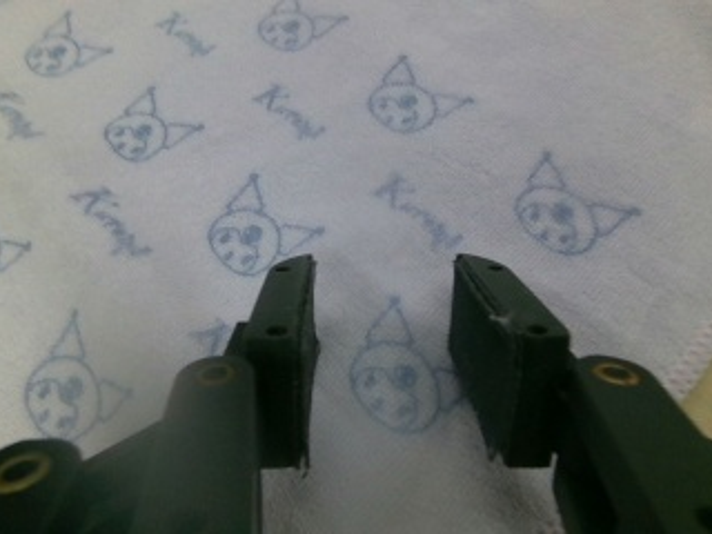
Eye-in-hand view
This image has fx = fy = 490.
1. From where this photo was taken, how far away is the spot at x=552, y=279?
11.6 centimeters
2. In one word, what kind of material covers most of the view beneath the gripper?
Fabric
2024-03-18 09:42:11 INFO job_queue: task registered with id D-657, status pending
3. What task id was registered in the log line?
D-657
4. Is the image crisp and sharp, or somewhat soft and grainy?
The image is somewhat soft and grainy.
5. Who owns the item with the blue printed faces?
The photo can't show who owns it, so I can't tell.
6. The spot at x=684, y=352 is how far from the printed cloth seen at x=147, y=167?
15.2 centimeters
